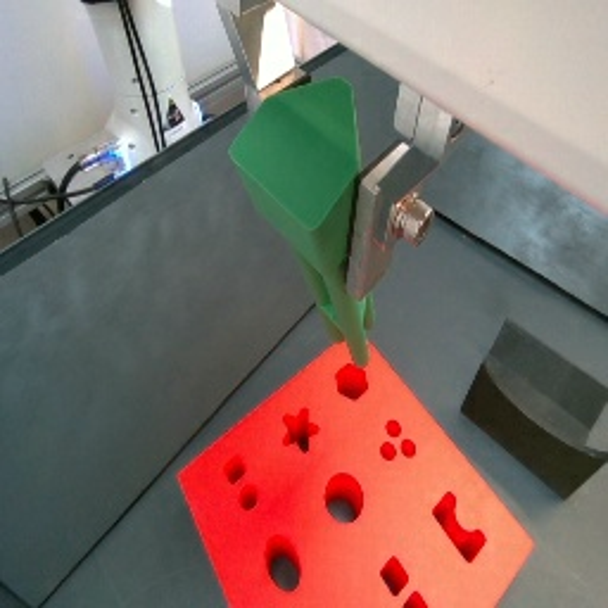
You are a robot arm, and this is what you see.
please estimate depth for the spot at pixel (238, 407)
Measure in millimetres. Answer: About 444 mm
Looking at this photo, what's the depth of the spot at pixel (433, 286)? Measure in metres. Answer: About 0.537 m
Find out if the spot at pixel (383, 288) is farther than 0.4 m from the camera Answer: Yep
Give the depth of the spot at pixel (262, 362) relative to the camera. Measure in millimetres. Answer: About 475 mm
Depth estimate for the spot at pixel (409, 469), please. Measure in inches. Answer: About 13.9 in
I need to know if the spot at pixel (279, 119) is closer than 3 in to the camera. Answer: Nope
